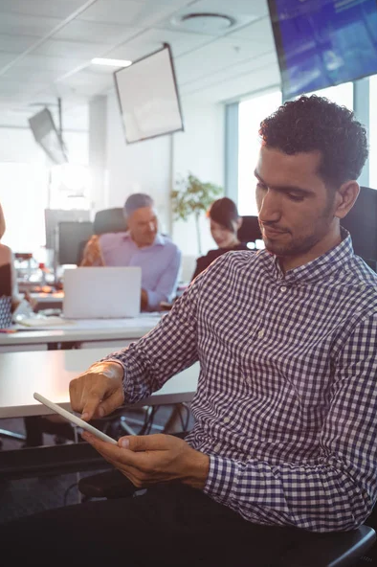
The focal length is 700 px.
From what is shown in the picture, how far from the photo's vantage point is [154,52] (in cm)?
688

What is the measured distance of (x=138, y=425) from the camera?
4.30 meters

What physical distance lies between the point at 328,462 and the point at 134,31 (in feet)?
20.6

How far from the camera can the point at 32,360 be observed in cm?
213

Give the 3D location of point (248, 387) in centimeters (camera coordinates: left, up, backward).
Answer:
(-12, -21, -142)

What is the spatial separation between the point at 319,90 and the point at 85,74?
18.9 feet

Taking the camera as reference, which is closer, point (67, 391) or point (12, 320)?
point (67, 391)

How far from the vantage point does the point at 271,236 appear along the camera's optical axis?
4.45 feet

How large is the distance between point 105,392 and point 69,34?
20.3ft

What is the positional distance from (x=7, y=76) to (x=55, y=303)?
5.70 metres

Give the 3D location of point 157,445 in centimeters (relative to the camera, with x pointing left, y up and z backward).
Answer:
(5, -26, -113)

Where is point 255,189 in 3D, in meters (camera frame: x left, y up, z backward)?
(-0.14, 0.19, -1.41)

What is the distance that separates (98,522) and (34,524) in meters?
0.12

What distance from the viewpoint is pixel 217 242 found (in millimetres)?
4032

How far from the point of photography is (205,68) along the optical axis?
8191 mm

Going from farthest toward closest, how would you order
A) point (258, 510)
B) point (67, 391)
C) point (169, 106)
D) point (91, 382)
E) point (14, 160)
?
point (169, 106)
point (14, 160)
point (67, 391)
point (91, 382)
point (258, 510)

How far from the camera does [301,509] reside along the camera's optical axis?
117 cm

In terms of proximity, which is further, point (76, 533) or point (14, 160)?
point (14, 160)

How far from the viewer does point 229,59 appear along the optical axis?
7.74 metres

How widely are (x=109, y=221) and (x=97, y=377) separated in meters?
4.17

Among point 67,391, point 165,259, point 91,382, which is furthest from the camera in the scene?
point 165,259

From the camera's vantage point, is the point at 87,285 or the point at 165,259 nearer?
the point at 87,285

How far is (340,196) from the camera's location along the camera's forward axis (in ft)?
4.40
